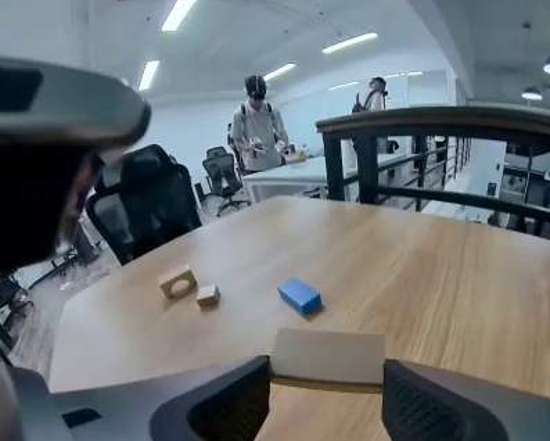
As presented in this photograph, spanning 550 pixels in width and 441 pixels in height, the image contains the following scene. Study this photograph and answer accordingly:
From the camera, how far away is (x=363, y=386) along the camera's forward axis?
0.070m

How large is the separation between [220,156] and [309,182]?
2.711 m

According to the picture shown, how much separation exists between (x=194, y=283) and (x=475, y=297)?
0.450 metres

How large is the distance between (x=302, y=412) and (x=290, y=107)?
6.881 metres

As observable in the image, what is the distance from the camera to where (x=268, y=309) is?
26.6cm

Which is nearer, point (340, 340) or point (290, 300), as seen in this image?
point (340, 340)

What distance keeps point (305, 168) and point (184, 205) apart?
2.950 feet

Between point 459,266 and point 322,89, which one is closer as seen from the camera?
point 459,266

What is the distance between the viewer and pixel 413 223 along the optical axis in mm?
406

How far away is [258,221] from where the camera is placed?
62.6 centimetres

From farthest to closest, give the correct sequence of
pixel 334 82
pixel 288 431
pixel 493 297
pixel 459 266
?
pixel 334 82 > pixel 459 266 > pixel 493 297 > pixel 288 431

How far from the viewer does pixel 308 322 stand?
0.227 meters

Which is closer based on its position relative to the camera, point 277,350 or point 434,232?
point 277,350

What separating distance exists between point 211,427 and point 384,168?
1225 millimetres

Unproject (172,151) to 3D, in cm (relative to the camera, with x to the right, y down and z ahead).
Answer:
(-245.6, -165.9, 501.6)

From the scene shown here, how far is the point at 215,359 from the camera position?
8.18 inches

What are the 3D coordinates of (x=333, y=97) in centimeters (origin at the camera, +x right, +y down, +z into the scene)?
(133.8, -320.2, 505.0)

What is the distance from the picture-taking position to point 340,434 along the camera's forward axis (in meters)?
0.104

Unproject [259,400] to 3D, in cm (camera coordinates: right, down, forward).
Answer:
(-1.1, 7.7, 7.3)

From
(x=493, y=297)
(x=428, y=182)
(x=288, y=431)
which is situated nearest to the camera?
(x=288, y=431)

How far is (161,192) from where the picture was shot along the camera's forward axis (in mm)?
1022

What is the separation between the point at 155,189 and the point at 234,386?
111.8 centimetres

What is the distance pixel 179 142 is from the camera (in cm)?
508.4
